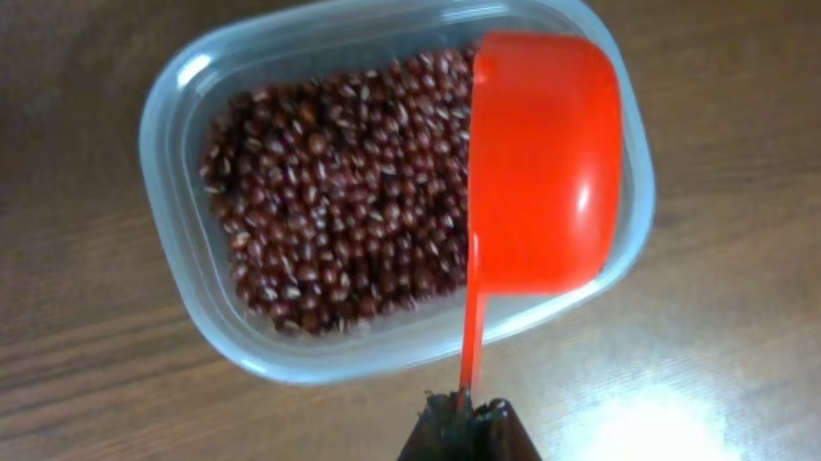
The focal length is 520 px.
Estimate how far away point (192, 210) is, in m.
0.161
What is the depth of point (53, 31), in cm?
21.4
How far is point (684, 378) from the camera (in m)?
0.268
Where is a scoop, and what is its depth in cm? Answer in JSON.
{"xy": [544, 127], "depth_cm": 9.3}
